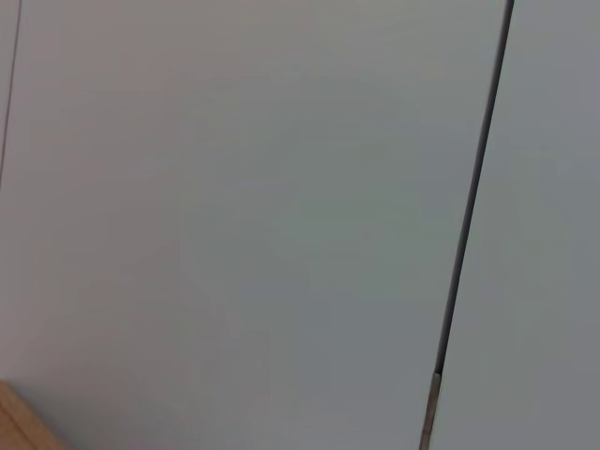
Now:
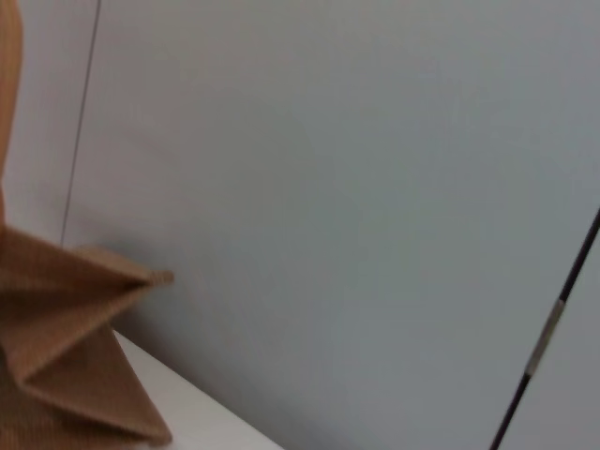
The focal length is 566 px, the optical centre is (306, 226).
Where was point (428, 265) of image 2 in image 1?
[319, 356]
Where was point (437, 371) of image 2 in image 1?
out of view
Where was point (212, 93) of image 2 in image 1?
[110, 217]
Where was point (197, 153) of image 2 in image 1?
[100, 275]
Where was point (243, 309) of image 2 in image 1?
[154, 429]
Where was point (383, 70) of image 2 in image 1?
[256, 180]
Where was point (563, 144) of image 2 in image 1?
[412, 228]
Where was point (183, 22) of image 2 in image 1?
[79, 156]
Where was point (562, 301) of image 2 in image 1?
[439, 374]
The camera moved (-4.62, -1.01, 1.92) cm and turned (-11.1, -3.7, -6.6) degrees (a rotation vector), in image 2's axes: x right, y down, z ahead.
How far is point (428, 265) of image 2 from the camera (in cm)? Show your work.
Same point in image 1: (319, 356)
Lens distortion: small
With the camera's turn undone = (319, 356) rotated by (11.1, 3.7, 6.6) degrees = (346, 247)
Disparity in x = 346 - 428 = -82 px
Pixels from centre = 346 - 306 = 40 px
Depth = (focal length × move right - pixels from centre × move ahead) / disparity = (566 × (-4.62) - 40 × 1.92) / (-82) = (-2614.92 - 76.8) / (-82) = -2691.72 / (-82) = 32.8 cm
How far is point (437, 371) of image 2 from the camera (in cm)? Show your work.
Same point in image 1: out of view, so can't triangulate
Depth ≈ 33.5 cm
